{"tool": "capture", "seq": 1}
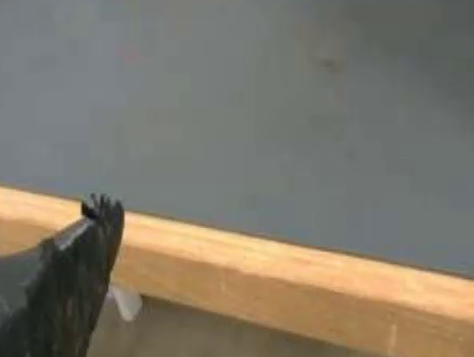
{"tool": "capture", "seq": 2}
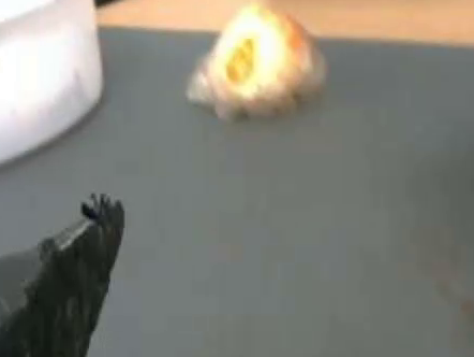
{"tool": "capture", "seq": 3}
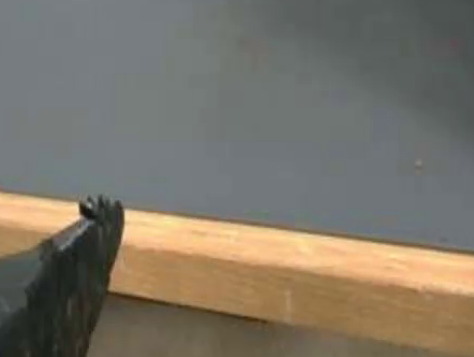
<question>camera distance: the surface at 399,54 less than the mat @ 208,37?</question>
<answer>Yes.</answer>
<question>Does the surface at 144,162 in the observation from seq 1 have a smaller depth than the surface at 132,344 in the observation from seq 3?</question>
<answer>Yes.</answer>
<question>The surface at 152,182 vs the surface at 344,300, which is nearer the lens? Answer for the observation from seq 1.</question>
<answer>The surface at 344,300.</answer>
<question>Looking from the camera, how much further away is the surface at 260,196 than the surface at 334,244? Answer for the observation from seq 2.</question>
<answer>5.5 centimeters.</answer>
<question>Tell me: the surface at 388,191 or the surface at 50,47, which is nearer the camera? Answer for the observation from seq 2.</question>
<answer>The surface at 388,191.</answer>
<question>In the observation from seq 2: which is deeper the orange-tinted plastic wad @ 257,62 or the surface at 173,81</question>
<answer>The surface at 173,81.</answer>
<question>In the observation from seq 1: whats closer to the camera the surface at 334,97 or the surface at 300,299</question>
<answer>The surface at 300,299.</answer>
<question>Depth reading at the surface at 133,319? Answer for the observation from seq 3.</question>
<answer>134.0 centimeters.</answer>
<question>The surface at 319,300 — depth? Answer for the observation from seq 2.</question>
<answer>26.5 centimeters.</answer>
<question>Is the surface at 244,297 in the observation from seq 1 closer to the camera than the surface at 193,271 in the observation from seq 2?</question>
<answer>Yes.</answer>
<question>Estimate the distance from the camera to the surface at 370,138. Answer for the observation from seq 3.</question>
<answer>23.1 centimeters.</answer>
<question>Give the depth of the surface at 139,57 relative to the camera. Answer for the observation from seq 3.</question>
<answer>33.2 centimeters.</answer>
